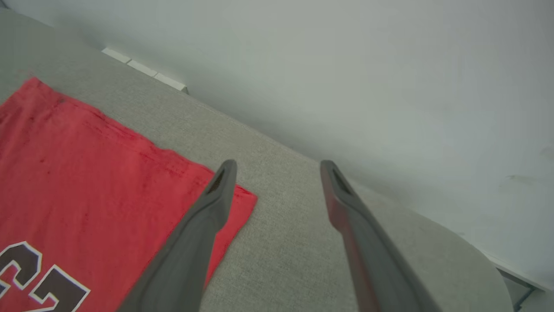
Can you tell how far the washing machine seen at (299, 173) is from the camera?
Not visible.
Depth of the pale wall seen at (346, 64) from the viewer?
About 0.321 metres.
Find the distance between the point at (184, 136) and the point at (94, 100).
About 0.144 metres.
